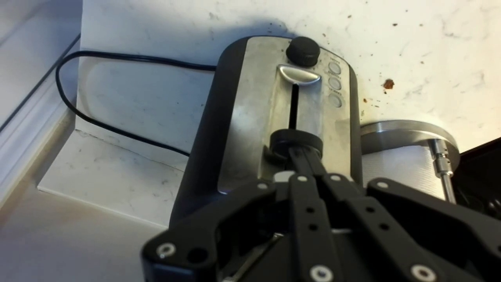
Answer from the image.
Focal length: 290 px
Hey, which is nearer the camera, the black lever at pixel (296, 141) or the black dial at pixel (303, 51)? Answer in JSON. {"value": "black lever"}
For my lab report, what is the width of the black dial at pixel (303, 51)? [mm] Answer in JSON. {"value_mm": 26}
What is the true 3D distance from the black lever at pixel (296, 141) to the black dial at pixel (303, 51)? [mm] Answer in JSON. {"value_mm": 95}
